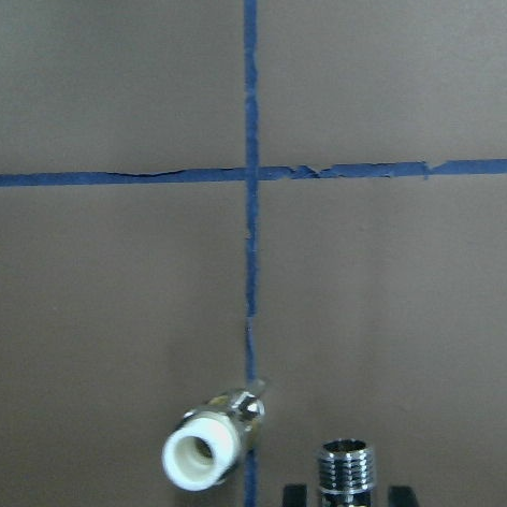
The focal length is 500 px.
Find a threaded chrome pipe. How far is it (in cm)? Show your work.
Location: (345, 459)
Edge pixels: (319, 473), (375, 473)
Apparent size = 375 − 319 = 56 px
Physical size ≈ 2.0 cm
Distance = focal length × physical size / apparent size = 500 × 2.0 / 56 = 17.9 cm
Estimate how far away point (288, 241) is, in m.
0.358
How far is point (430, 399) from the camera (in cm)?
33.8
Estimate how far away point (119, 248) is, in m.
0.376
